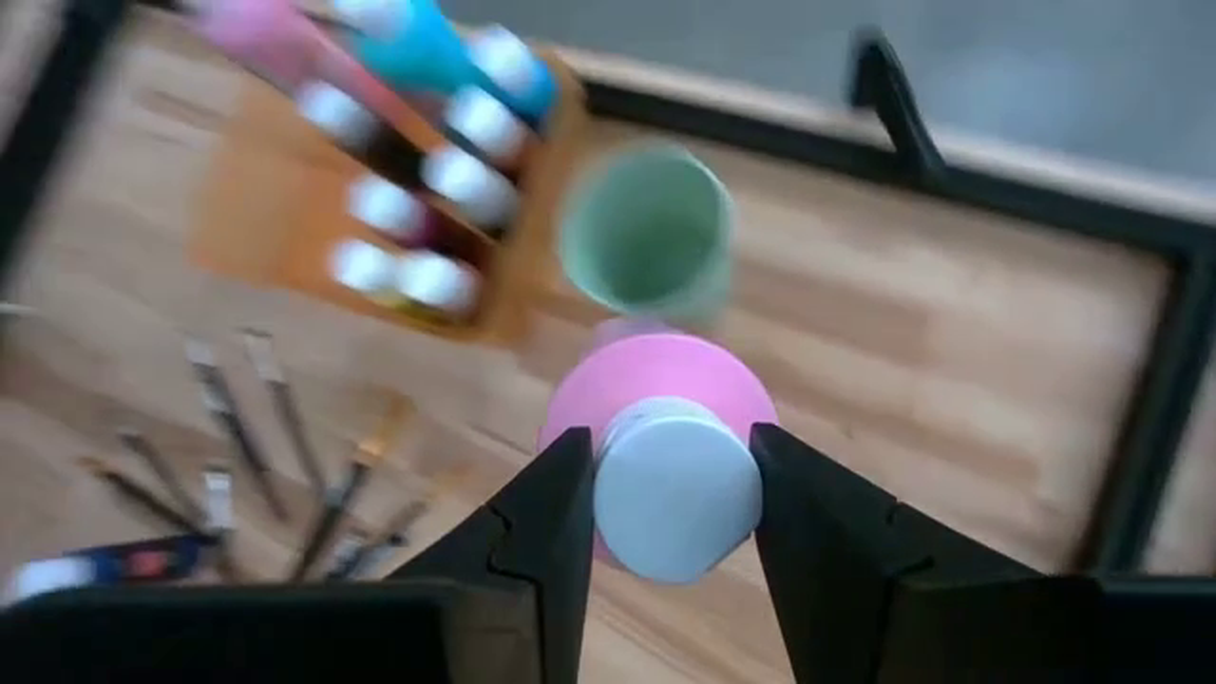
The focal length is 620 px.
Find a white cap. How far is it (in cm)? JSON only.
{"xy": [458, 177], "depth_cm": 32.7}
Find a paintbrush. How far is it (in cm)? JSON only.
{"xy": [259, 350], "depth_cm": 47.3}
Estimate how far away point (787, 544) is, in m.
0.083
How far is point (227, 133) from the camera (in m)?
0.430
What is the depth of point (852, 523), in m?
0.069
